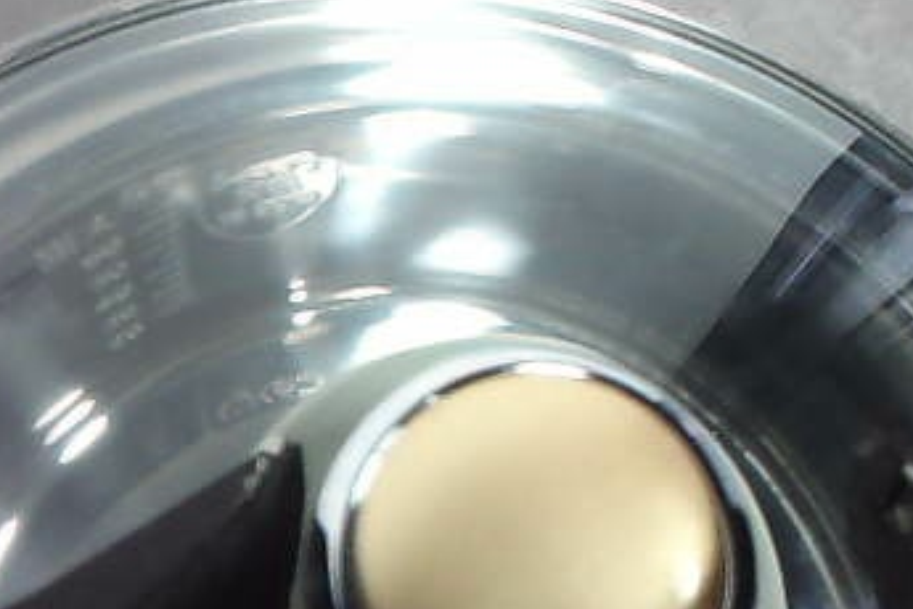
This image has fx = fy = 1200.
Cutting away the image from the bottom up, is the knob seen at (538, 565) gone before the lid seen at (244, 236)?
Yes.

If this photo were flipped left-to-right, would the lid seen at (244, 236) appear to the right or left of the knob seen at (538, 565)?
Right.

After the knob seen at (538, 565) and the lid seen at (244, 236) trade places, the lid seen at (244, 236) ends up on which side of where it started in the image, left or right?
Right.

Would the knob seen at (538, 565) need a longer hook than the lid seen at (244, 236) to pull it in to the camera?
No.

